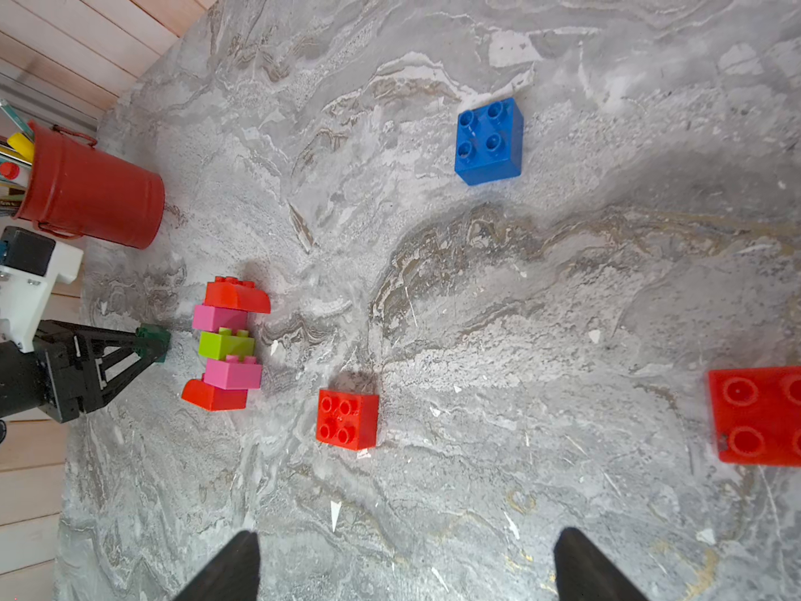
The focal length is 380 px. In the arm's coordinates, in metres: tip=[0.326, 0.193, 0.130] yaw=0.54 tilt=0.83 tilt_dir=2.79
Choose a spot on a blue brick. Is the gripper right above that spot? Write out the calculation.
Blue brick: pixel (490, 126)
Where the gripper would land: (546, 474)
Error right in the picture ≈ -0.015 m
Error up in the picture ≈ 0.171 m
Picture right, in the arm's axes = (cos(yaw), sin(yaw)) = (cos(0.54), sin(0.54)) = (0.858, 0.514)
Picture up, in the arm's axes = (-sin(yaw), cos(yaw)) = (-0.514, 0.858)
Move = error right × picture right + error up × picture up = -0.015 × (0.858, 0.514) + 0.171 × (-0.514, 0.858) = (-0.101, 0.139) m
Target = tip + move = (0.326, 0.193) + (-0.101, 0.139) = (0.225, 0.332) m
Length of the move = √((-0.101)² + 0.139²) = 0.172 m
Lined up (within 0.02 m)? 0.172 ≥ 0.02, so no
